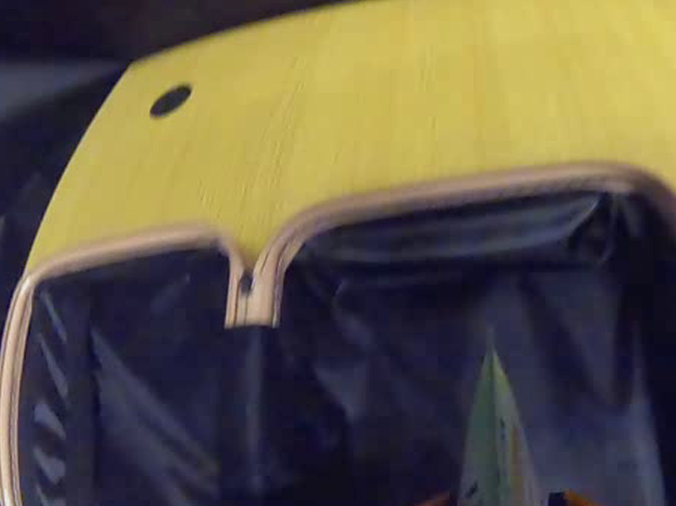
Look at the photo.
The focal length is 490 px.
Farther one, pixel (357, 485) or pixel (230, 216)? Pixel (230, 216)
What's the spatial distance between pixel (561, 451) and pixel (571, 183)? 5.5 in
Give an estimate of the distance between pixel (561, 211) and pixel (357, 485). 6.7 in
How far away does pixel (502, 204) sit from the point where this was shot? 8.1 in
What distance is pixel (561, 451) from the camera at? 6.9 in
What depth does the camera see pixel (571, 183) at? 7.8 in
Estimate the distance from the camera to pixel (168, 12). 18.4 in
